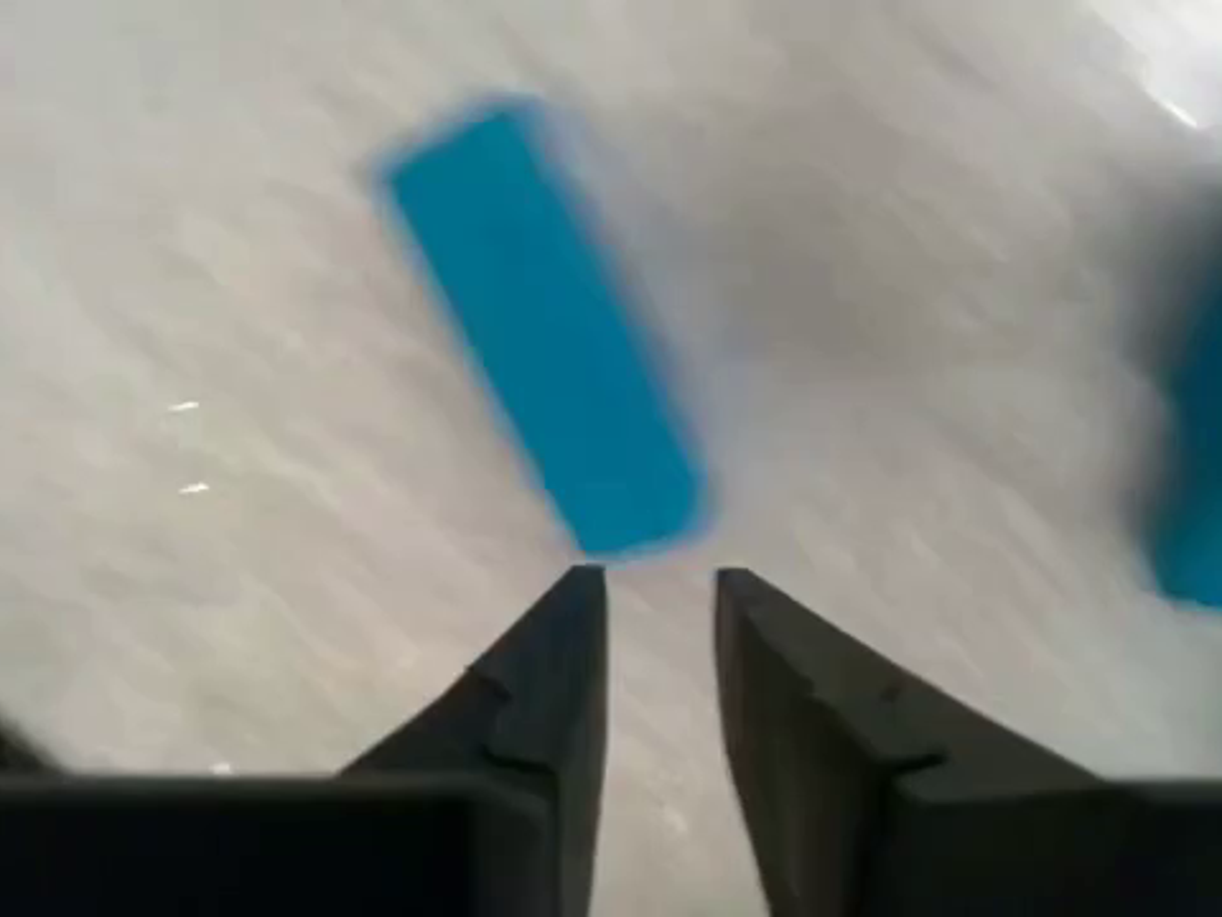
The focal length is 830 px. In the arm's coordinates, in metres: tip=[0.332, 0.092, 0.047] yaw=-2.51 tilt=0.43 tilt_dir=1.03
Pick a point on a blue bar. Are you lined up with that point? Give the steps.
Blue bar: pixel (538, 317)
Spot straight below the gripper: (748, 450)
Offset right in the image ≈ -0.038 m
Offset up in the image ≈ 0.019 m
Image right, in the arm's axes = (cos(yaw), sin(yaw)) = (cos(-2.51), sin(-2.51)) = (-0.807, -0.590)
Image up, in the arm's axes = (-sin(yaw), cos(yaw)) = (0.590, -0.807)
Move = offset right · image right + offset up · image up = -0.038 · (-0.807, -0.590) + 0.019 · (0.590, -0.807) = (0.042, 0.007) m
New position = tip + move = (0.332, 0.092) + (0.042, 0.007) = (0.374, 0.099) m
Length of the move = √(0.042² + 0.007²) = 0.043 m
Lined up (within 0.02 m)? 0.043 ≥ 0.02, so no
